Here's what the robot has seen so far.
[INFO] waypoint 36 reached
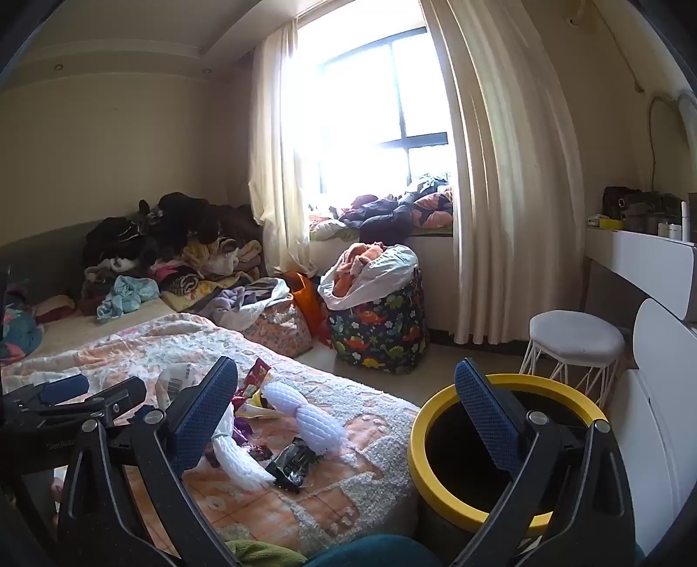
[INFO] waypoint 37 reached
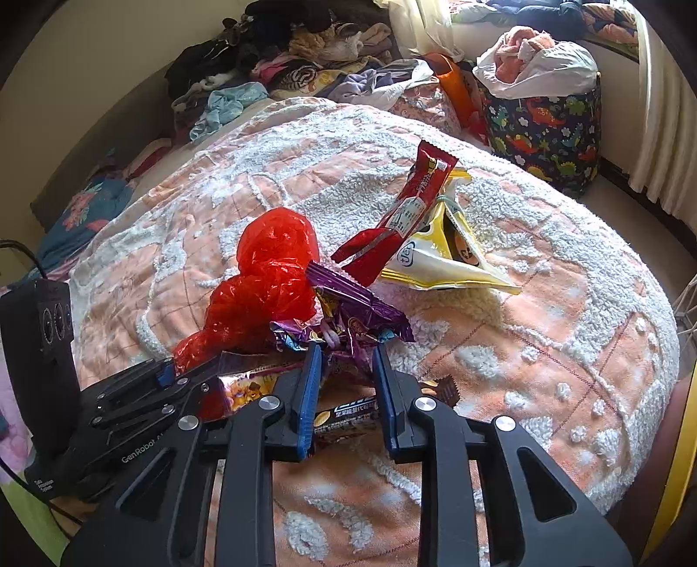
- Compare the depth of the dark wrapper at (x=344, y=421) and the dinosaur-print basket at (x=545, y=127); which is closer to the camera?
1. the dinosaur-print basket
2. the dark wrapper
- 2.
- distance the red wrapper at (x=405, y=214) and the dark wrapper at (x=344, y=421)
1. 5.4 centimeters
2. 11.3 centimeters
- 2.
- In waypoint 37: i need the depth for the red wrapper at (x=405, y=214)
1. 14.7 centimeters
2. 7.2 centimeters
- 1.
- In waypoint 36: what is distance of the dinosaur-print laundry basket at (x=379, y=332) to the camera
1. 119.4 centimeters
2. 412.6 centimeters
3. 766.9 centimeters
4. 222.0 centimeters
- 1.
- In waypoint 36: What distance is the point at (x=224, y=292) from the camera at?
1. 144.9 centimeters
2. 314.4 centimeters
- 1.
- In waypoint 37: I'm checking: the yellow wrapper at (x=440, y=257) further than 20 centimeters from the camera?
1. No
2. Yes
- 1.
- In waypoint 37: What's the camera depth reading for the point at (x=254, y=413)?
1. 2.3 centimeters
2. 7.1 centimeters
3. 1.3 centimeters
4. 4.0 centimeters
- 2.
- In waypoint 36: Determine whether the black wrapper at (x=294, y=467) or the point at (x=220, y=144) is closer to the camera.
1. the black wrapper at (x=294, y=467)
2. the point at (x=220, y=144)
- 1.
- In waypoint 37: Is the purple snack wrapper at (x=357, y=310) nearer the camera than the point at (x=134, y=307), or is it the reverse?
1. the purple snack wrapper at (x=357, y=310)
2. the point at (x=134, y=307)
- 1.
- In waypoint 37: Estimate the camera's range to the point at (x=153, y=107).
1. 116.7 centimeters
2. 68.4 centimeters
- 1.
